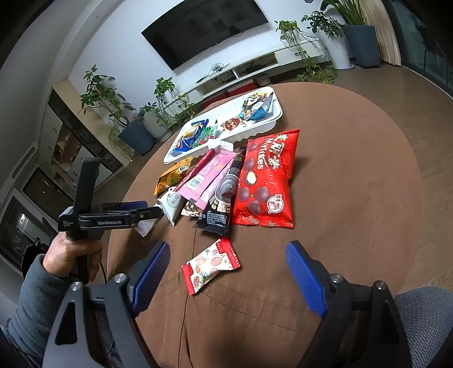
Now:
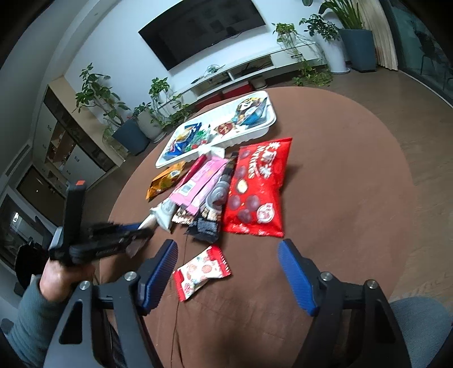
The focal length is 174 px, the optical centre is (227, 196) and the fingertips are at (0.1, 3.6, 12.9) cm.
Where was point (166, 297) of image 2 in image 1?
[174, 291]
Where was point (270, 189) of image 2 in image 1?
[279, 180]
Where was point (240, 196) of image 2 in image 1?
[250, 187]
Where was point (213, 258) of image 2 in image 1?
[223, 250]
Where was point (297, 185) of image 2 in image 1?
[306, 177]
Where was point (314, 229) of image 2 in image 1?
[324, 220]
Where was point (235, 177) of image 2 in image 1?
[244, 169]
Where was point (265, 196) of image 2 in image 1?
[274, 186]
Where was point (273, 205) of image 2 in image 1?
[283, 195]
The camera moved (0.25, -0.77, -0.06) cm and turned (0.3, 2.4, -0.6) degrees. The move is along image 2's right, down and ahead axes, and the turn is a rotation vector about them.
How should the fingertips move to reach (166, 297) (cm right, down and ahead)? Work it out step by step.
Match in image 1: (174, 291)
Lens distortion: too large to triangulate
Depth by eye ≈ 17.4 cm
Right of the camera ≈ -7.4 cm
Down from the camera ≈ 12.2 cm
From the fingertips = (right, down, depth) − fingertips = (-7.4, 12.2, 17.4) − (0.1, 3.6, 12.9) = (-7.5, 8.6, 4.5) cm
Would closing now pinch that exact spot? no
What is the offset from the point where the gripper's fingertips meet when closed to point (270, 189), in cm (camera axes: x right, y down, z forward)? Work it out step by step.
Match in image 1: (279, 180)
Lens distortion: small
Without the rotation = (279, 180) rotated by (-0.3, -2.4, 0.6) degrees = (271, 182)
Shift in y = 182 − 189 = -7 px, too small to triangulate
Depth by eye ≈ 17.8 cm
Right of the camera = (x − centre x) × depth / focal length = (270 − 227) × 17.8 / 174 = 4.4 cm
Down from the camera = (y − centre y) × depth / focal length = (189 − 196) × 17.8 / 174 = -0.7 cm
From the fingertips = (right, down, depth) − fingertips = (4.4, -0.7, 17.8) − (0.1, 3.6, 12.9) = (4.3, -4.3, 4.9) cm
Would closing now pinch that exact spot? no
